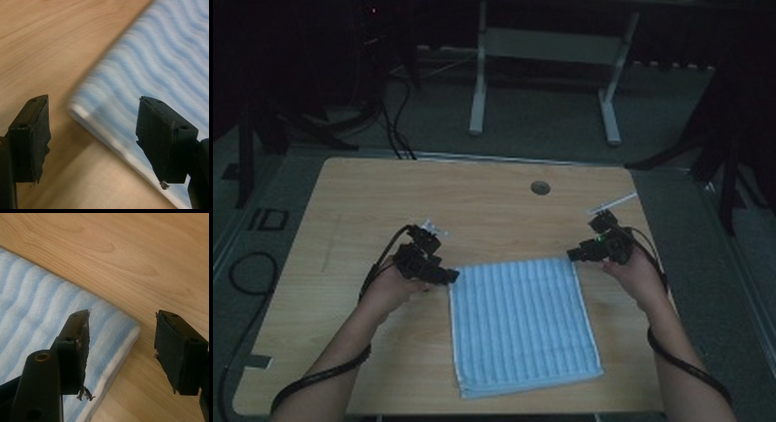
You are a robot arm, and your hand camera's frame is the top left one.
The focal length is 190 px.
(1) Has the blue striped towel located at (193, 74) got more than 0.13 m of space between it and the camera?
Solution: yep
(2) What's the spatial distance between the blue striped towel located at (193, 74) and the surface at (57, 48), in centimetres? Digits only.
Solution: 11.9
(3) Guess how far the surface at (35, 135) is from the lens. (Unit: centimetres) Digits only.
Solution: 7.3
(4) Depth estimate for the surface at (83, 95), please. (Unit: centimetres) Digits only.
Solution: 14.0
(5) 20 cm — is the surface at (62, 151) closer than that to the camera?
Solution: yep
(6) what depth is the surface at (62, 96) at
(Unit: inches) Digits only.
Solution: 5.7
